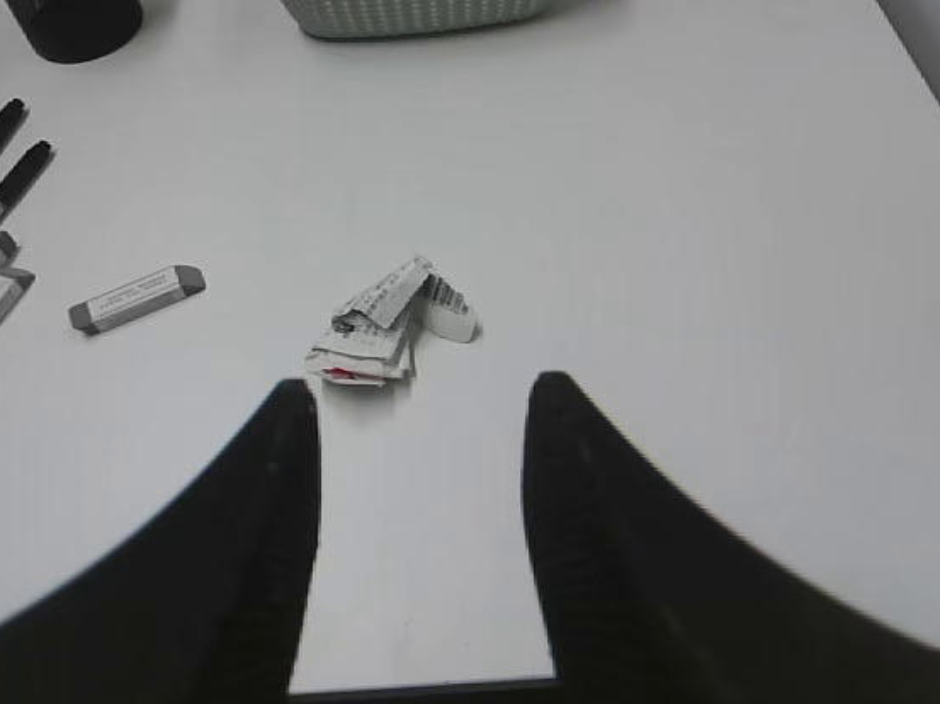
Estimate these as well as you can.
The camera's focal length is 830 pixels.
**Question:** How deep is the white waste paper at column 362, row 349 relative to the fingertips, in the gripper's pointing direction, in inches?
**Answer:** ~8.5 inches

**Question:** How deep is the eraser at column 169, row 286 relative to the fingertips, in the gripper's pointing direction, in inches?
**Answer:** ~10.1 inches

**Question:** If the gripper were to line up with the eraser at column 169, row 286, would it shift left or right?
**Answer:** Left

**Question:** Does aligning the hand with the white waste paper involve moving right? (Y/N)
**Answer:** N

